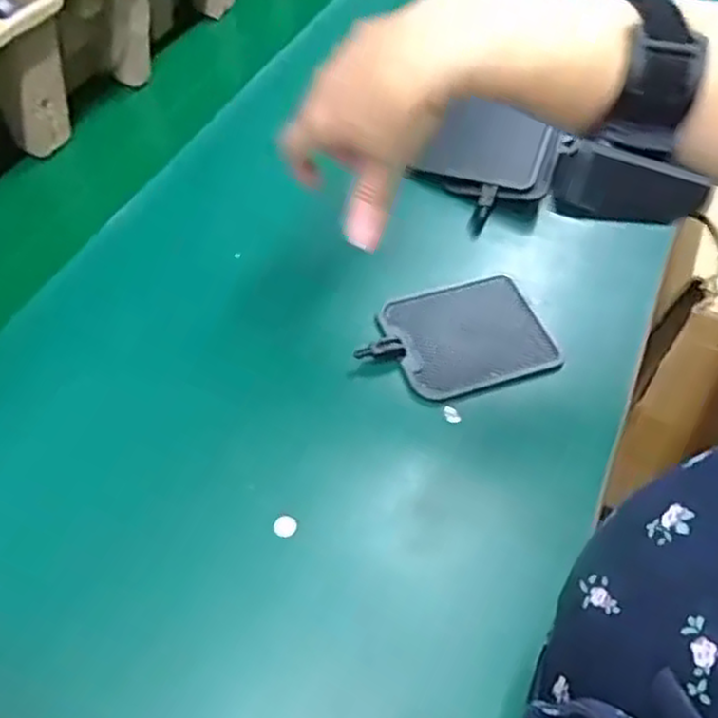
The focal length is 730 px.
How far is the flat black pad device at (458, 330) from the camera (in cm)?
44.4
